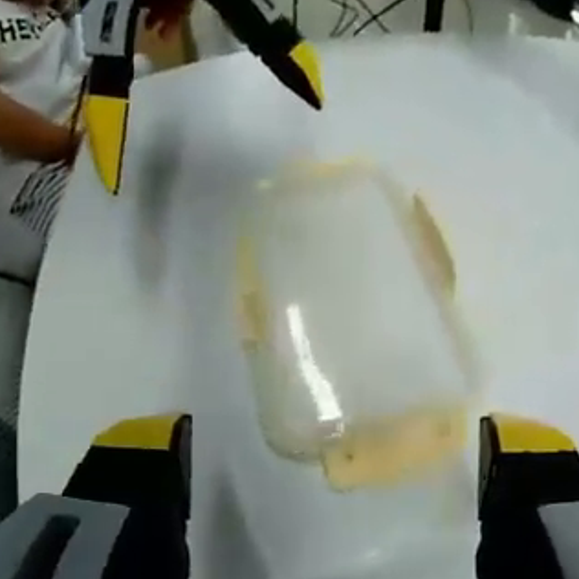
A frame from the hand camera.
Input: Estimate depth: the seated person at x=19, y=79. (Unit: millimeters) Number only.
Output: 493
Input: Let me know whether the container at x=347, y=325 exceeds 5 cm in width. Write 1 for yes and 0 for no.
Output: 1
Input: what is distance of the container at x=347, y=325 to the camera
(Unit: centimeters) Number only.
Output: 19.5
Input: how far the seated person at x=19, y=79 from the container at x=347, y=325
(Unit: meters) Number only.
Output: 0.726
